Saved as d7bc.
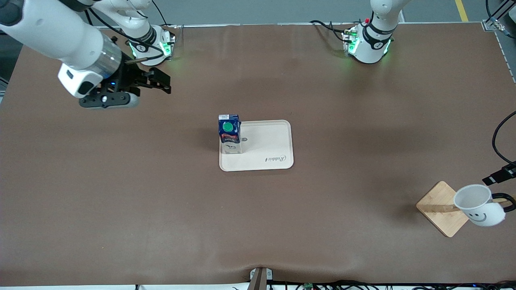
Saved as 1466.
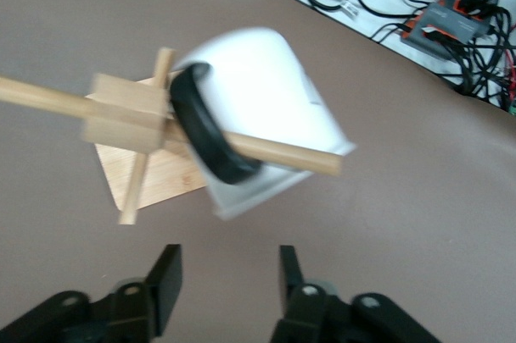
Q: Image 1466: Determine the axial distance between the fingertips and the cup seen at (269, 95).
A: Roughly 1.0 cm.
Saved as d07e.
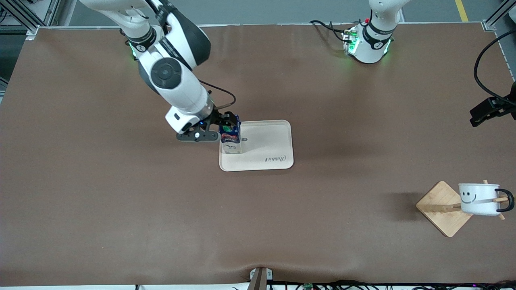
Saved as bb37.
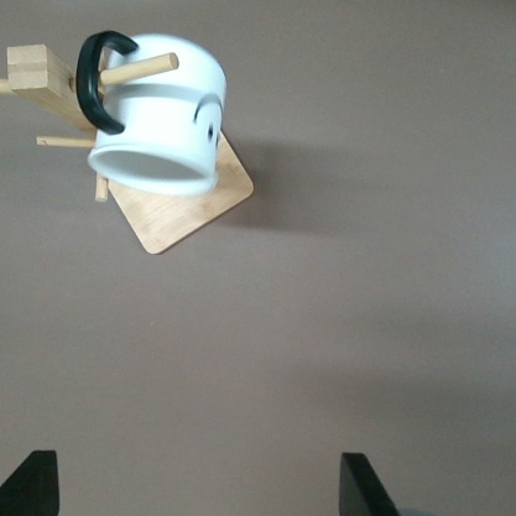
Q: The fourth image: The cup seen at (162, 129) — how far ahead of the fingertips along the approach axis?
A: Roughly 15.5 cm.
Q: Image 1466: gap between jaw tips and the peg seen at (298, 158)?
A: Roughly 7.0 cm.
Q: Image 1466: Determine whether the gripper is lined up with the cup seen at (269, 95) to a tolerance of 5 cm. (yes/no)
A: No.
